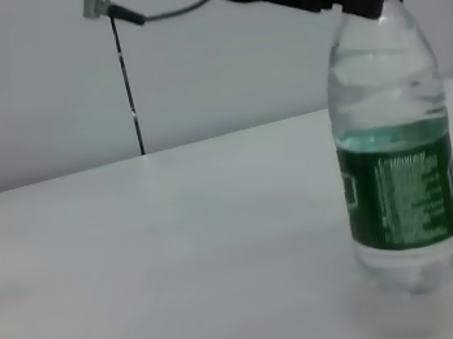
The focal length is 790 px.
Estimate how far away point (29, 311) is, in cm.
59.6
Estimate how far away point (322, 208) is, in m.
0.678
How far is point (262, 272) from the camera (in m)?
0.589
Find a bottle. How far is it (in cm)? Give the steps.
Location: (387, 98)
Edges: (334, 131), (446, 115)
Size in pixels = sqrt((446 - 334)^2 + (131 - 115)^2) = 113 px
Real size ≈ 5.7 cm
Depth = focal length * real size / size in pixels = 790 * 5.7 / 113 = 39.8 cm
